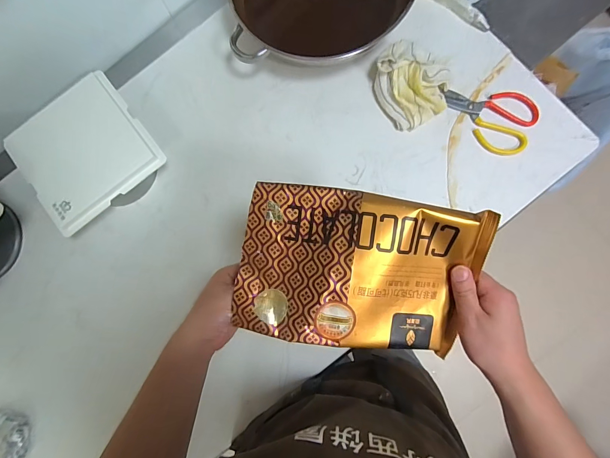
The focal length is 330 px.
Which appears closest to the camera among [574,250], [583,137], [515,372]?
[515,372]

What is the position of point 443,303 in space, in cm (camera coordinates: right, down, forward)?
(16.2, 8.8, 39.1)

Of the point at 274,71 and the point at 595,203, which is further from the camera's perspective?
the point at 595,203

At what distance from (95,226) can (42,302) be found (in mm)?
183

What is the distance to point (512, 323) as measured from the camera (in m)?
0.355

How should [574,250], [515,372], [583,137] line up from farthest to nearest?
[574,250] → [583,137] → [515,372]

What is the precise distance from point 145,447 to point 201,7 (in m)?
0.881

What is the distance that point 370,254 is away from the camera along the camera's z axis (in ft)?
1.181

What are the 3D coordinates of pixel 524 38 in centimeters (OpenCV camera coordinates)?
(45.5, -39.5, 70.6)

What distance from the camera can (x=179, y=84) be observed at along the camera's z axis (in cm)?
70.6

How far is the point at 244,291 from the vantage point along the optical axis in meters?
0.384

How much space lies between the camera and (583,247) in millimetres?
1472

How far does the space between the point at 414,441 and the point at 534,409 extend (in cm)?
12.4

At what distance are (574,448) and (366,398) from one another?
251 mm

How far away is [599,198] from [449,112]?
1307 mm

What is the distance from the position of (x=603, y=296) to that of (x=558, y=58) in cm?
101.6

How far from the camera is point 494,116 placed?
0.647 meters

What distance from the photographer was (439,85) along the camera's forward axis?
64.3cm

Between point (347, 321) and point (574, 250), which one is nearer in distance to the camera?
point (347, 321)

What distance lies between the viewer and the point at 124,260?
2.186 feet

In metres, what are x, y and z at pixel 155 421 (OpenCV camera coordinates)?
(-0.173, 0.222, 0.371)

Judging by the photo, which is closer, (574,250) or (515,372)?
(515,372)

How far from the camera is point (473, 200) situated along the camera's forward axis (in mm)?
627
